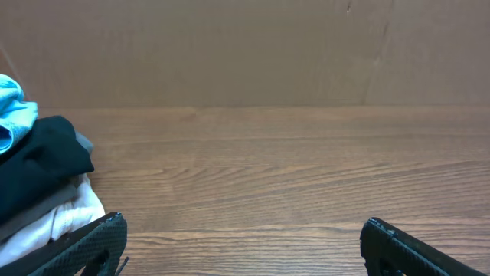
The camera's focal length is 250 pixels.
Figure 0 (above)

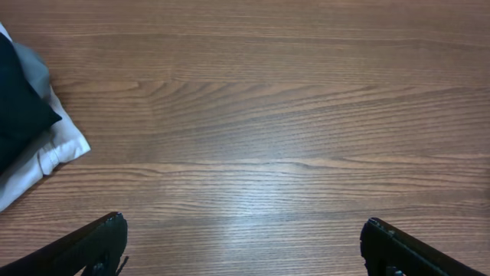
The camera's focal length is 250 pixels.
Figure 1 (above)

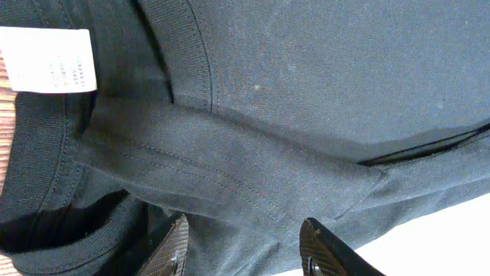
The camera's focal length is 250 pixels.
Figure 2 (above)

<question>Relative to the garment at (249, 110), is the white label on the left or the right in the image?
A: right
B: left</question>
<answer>B</answer>
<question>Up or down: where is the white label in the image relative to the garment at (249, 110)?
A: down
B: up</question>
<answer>B</answer>
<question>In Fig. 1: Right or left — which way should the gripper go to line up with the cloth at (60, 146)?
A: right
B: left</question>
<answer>B</answer>
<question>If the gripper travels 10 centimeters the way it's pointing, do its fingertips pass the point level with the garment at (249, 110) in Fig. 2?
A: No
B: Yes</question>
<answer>B</answer>
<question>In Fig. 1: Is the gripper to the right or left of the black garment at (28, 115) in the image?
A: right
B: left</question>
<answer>A</answer>
